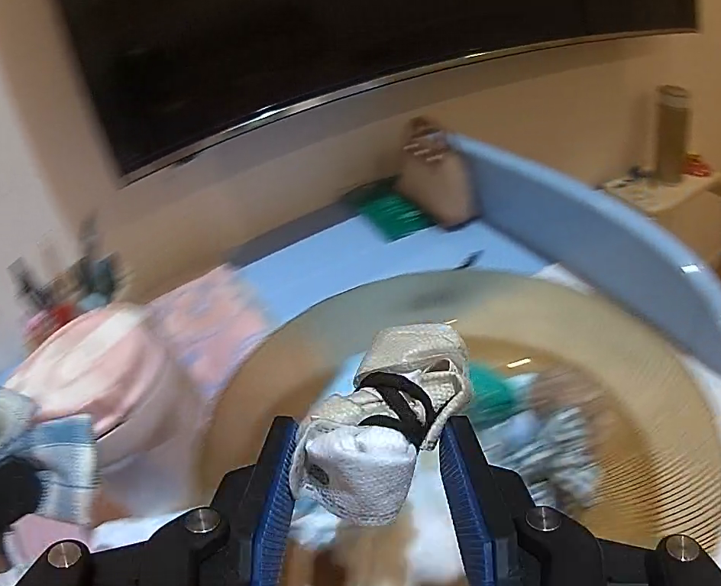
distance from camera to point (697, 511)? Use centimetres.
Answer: 16.9 cm.
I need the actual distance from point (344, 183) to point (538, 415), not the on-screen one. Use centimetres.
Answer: 43.8 cm.
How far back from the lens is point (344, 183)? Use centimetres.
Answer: 59.5 cm.
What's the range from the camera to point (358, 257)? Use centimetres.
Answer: 49.2 cm.
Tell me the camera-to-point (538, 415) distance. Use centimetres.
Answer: 22.4 cm.
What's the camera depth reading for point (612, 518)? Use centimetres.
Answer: 21.8 cm.
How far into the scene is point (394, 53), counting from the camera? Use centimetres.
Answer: 42.5 cm.
